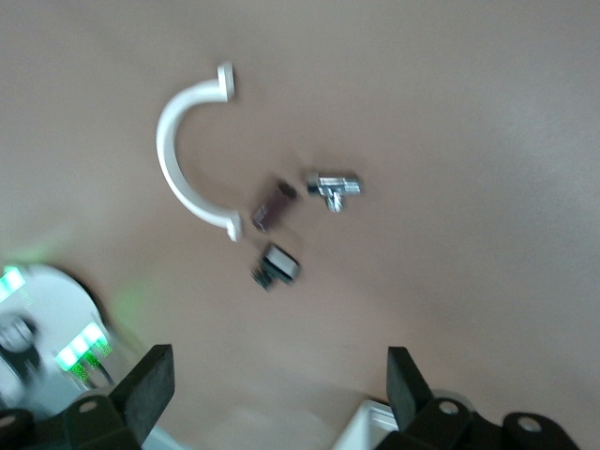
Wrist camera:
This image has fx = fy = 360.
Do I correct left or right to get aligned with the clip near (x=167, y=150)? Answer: left
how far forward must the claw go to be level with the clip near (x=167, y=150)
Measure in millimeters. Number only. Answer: 278
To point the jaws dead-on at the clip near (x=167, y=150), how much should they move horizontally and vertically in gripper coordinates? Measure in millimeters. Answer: left by 151 / up by 132
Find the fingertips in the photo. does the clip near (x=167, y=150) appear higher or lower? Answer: higher
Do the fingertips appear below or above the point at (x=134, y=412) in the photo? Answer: above
